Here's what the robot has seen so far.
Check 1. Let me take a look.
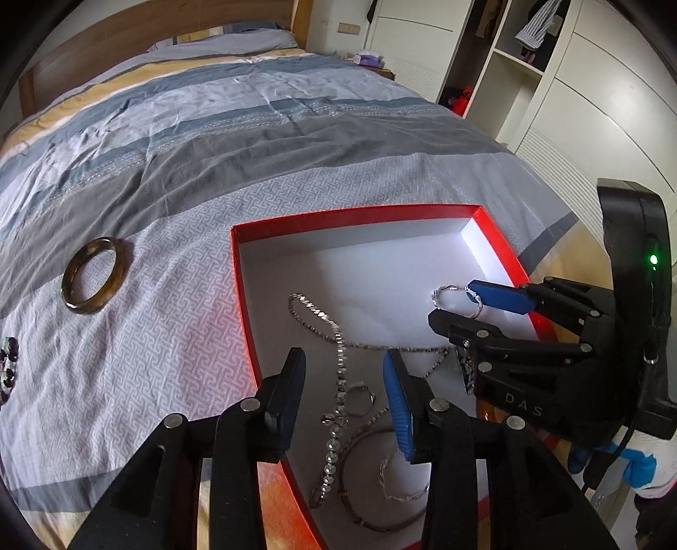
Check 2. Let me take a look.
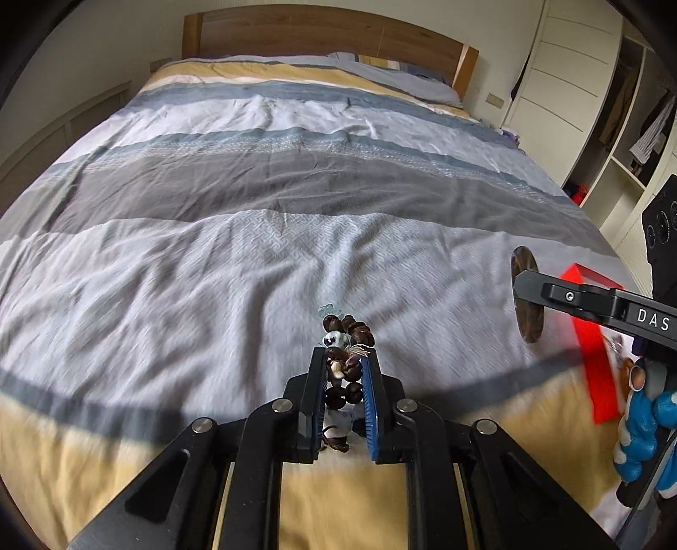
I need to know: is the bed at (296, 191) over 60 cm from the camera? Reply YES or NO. NO.
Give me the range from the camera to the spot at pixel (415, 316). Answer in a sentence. From where the picture was taken, the spot at pixel (415, 316) is about 19 cm away.
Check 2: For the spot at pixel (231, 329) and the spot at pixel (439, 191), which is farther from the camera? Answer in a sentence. Out of the spot at pixel (231, 329) and the spot at pixel (439, 191), the one further from the camera is the spot at pixel (439, 191).
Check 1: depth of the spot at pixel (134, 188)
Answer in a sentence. The distance from the camera to the spot at pixel (134, 188) is 20 cm.
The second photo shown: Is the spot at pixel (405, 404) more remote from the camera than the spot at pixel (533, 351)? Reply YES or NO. NO.
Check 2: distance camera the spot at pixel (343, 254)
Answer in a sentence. The spot at pixel (343, 254) appears at a camera distance of 22 cm.
